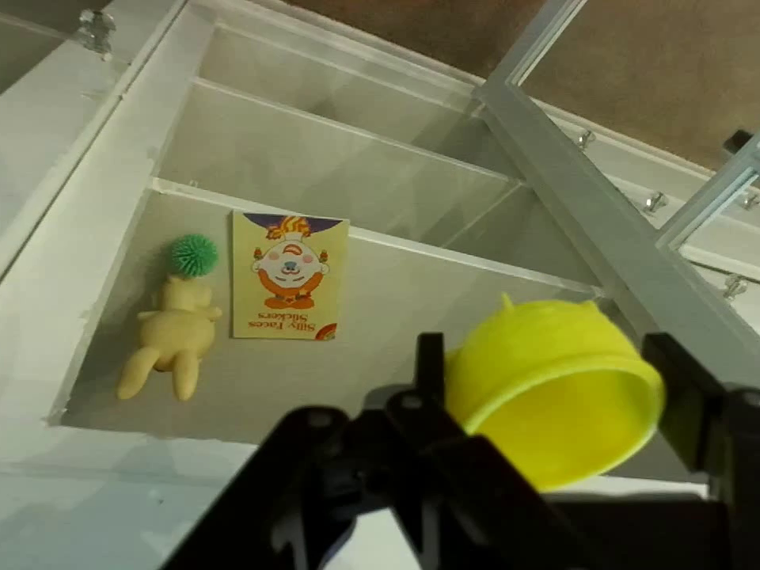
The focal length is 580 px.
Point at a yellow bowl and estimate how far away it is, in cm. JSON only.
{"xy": [553, 348], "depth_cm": 15.0}
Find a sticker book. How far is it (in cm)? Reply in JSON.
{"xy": [287, 278], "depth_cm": 56.1}
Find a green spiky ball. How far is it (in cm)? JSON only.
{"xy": [194, 255], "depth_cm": 50.4}
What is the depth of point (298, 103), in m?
1.030
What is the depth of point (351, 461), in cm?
11.4
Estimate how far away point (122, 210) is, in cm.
39.8
